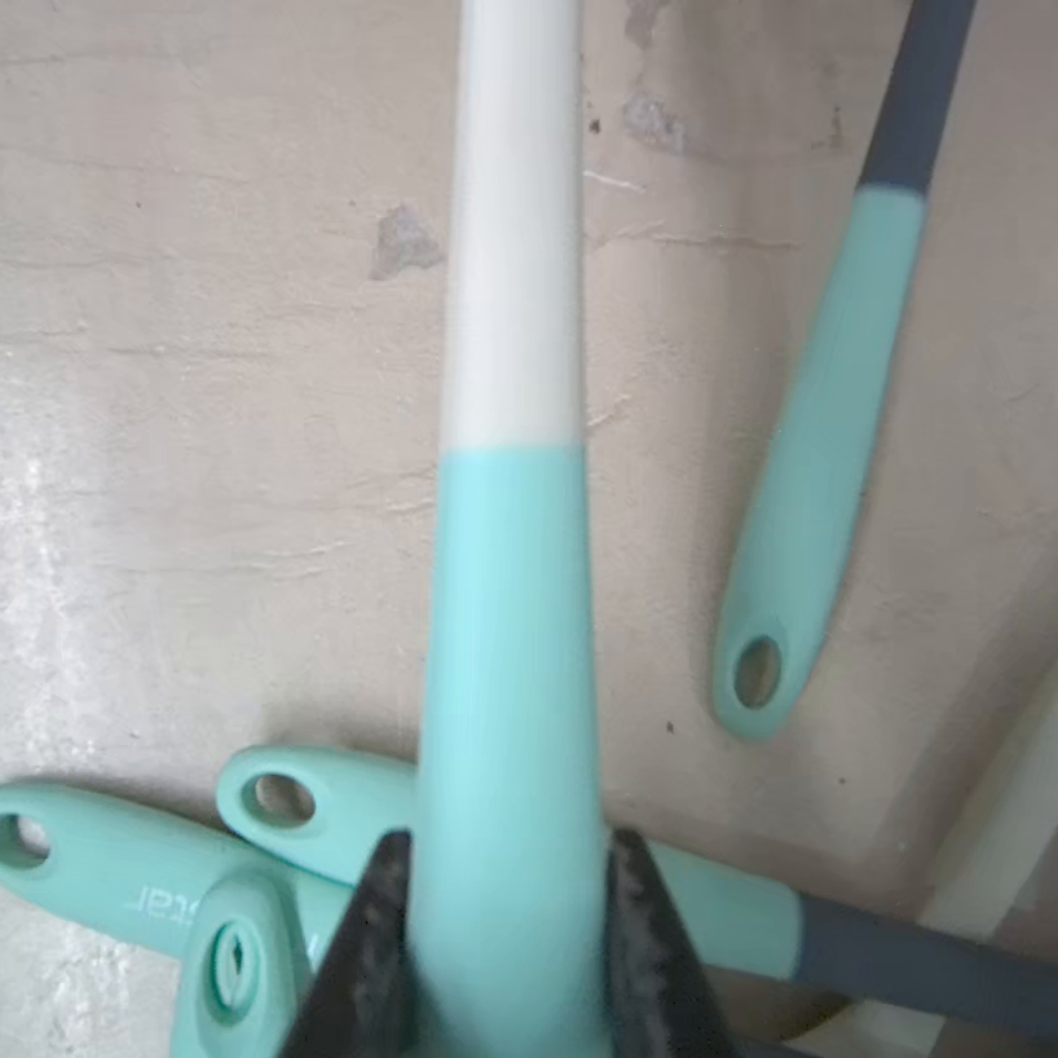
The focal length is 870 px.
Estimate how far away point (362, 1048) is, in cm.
6.7
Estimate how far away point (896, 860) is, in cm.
18.5
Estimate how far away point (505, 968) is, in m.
0.077
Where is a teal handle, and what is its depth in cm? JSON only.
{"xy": [801, 519], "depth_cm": 18.6}
